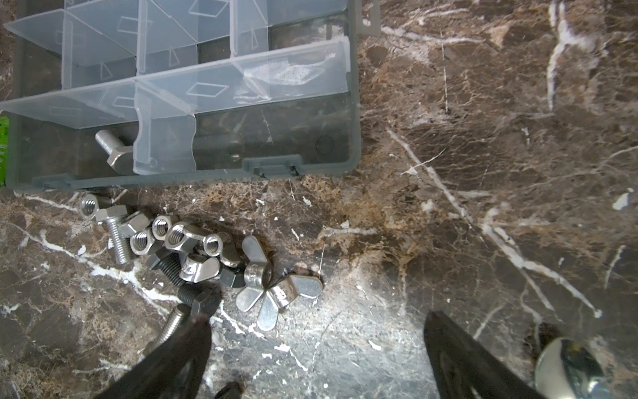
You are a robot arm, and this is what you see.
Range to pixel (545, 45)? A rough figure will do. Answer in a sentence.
The camera is separated from pixel (545, 45) by 154 mm.
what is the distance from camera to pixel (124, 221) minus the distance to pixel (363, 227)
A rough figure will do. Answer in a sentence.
The extra depth of pixel (124, 221) over pixel (363, 227) is 28 mm.
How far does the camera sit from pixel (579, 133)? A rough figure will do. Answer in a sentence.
The distance between the lens and pixel (579, 133) is 147 mm.
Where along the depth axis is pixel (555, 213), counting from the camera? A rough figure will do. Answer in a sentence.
The camera sees pixel (555, 213) at a depth of 148 mm.
